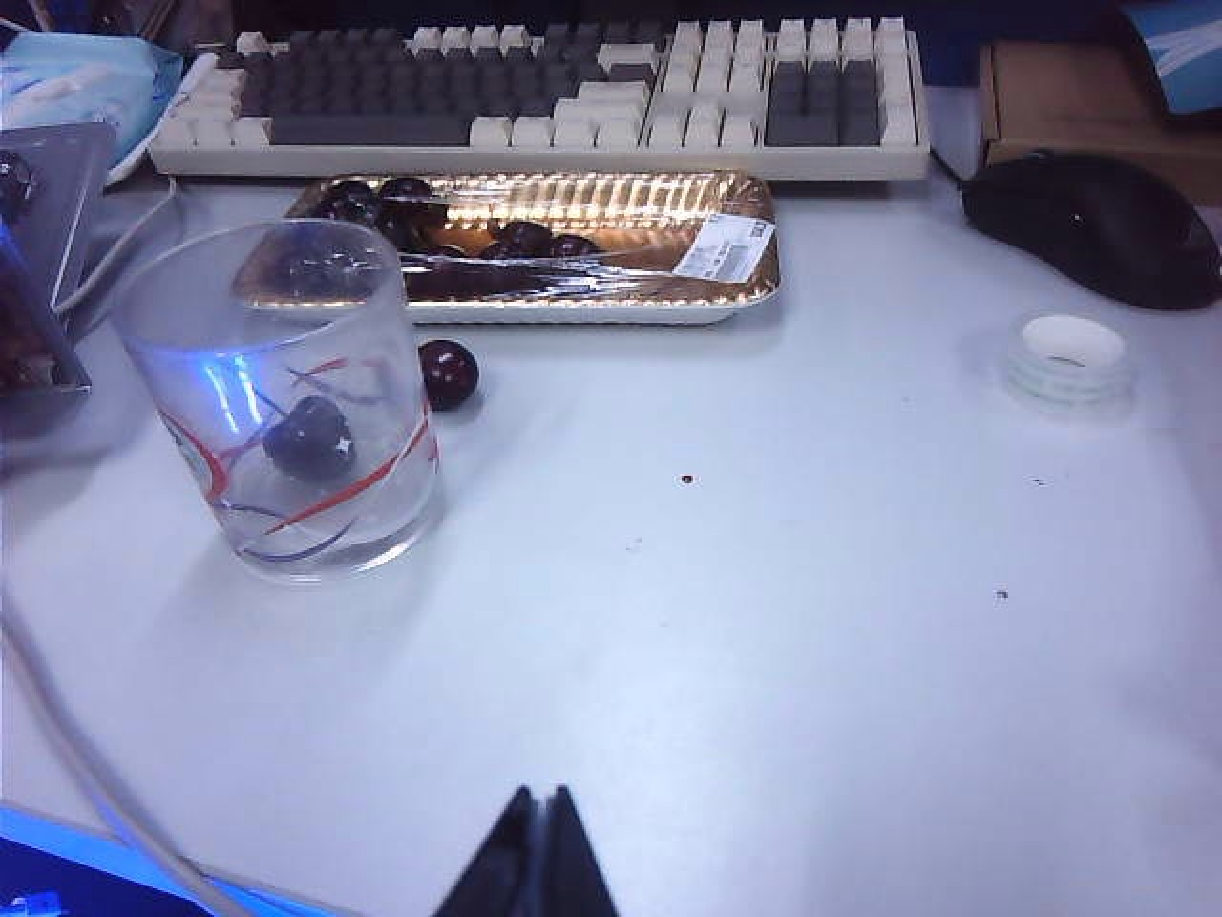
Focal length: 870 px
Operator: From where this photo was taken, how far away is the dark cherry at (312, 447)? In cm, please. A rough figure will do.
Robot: 25 centimeters
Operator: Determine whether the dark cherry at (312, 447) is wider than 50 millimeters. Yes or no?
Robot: no
